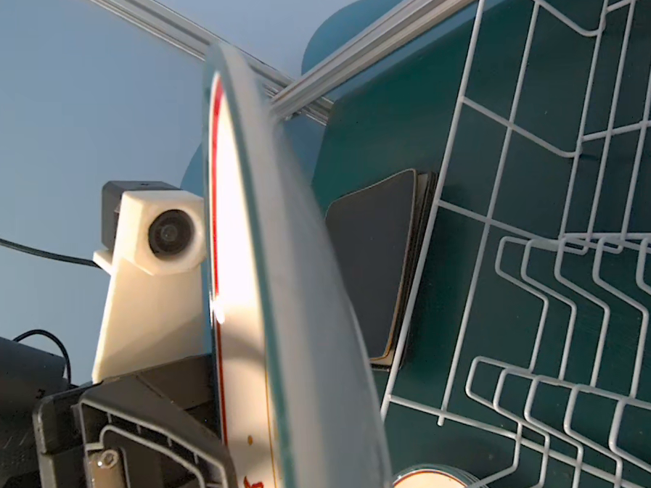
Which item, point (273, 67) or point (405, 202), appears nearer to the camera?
point (405, 202)

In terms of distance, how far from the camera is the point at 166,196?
225 mm

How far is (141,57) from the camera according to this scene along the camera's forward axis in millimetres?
828

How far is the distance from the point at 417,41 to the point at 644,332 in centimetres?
49.4

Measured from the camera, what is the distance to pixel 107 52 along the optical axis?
2.642 ft

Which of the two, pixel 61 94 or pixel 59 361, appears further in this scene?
pixel 61 94

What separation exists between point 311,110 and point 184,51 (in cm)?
23.6

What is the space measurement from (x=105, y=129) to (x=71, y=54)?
11.2cm

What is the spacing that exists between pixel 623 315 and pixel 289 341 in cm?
33.2

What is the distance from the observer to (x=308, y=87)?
81.5cm

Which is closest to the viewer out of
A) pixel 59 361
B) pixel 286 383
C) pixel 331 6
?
pixel 286 383

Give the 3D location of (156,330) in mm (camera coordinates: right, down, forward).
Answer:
(-74, 36, 226)

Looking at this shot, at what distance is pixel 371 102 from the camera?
2.512 feet

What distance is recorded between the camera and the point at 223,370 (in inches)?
7.52

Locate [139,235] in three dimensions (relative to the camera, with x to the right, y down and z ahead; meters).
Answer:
(-0.078, -0.004, 0.215)

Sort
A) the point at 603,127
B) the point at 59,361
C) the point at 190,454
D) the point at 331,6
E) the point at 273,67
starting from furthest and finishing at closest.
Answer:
the point at 273,67
the point at 331,6
the point at 603,127
the point at 59,361
the point at 190,454

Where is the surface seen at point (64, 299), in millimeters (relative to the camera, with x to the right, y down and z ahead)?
(-385, 77, 766)

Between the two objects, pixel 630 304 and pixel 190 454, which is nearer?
pixel 190 454

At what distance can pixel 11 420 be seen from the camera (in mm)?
251

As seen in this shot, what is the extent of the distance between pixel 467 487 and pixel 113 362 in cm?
27.0

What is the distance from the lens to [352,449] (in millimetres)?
69

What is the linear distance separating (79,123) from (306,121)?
0.380 m

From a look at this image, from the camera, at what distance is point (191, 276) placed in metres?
0.229
